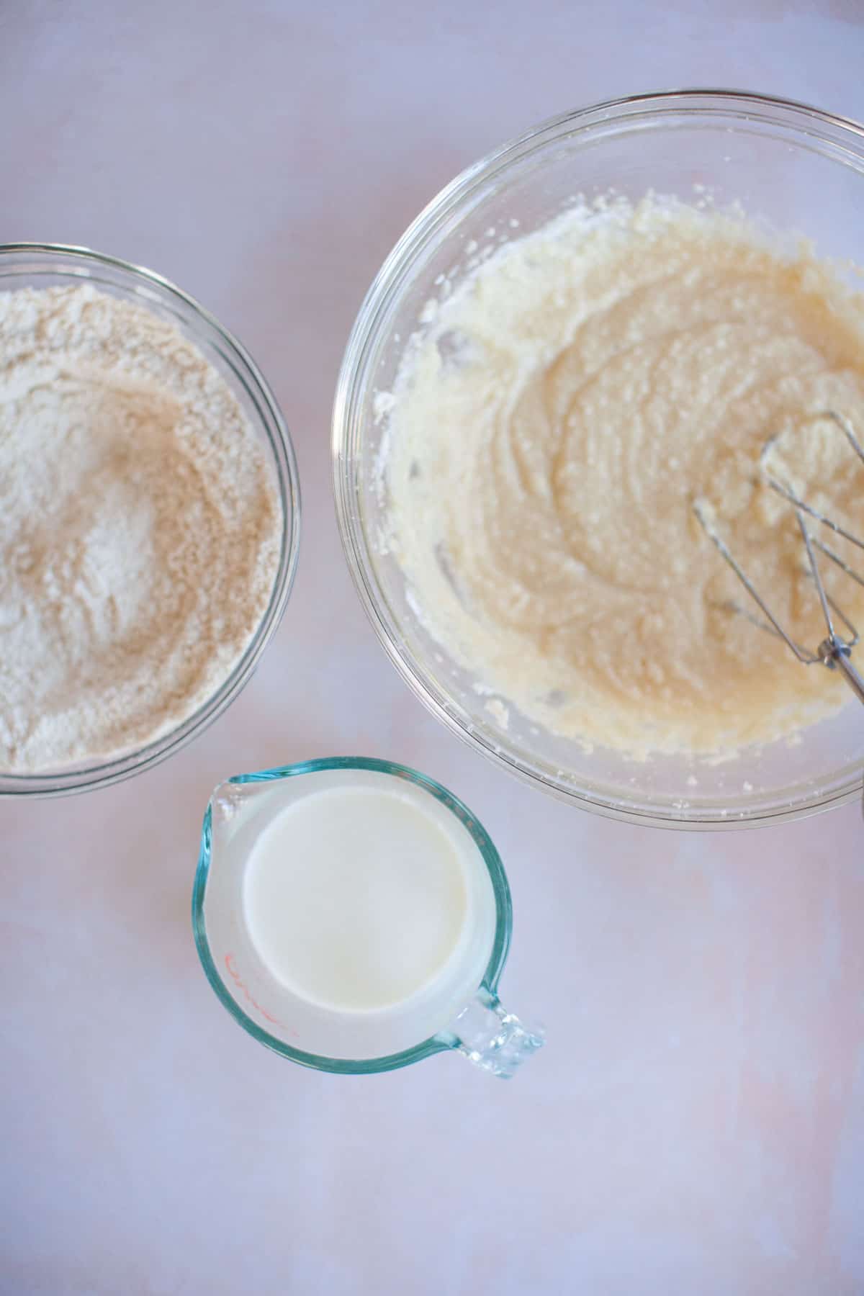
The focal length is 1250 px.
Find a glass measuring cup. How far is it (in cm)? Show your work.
Location: (303, 1014)
Opposite edges: (205, 822), (510, 1073)
Size in pixels = √((510 − 205)² + (1073 − 822)²) = 395 px
Physical size ≈ 12.0 cm
Depth = focal length × physical size ÷ size in pixels = 1250 × 12.0 ÷ 395 = 38.0 cm
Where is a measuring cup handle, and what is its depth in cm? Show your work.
Location: (492, 1036)
Opposite edges: (457, 1015), (528, 1056)
Size in pixels = √((528 − 457)² + (1056 − 1015)²) = 82 px
Physical size ≈ 2.4 cm
Depth = focal length × physical size ÷ size in pixels = 1250 × 2.4 ÷ 82 = 36.6 cm
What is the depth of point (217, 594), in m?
0.375
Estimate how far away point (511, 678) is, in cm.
40.3
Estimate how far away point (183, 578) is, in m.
0.377
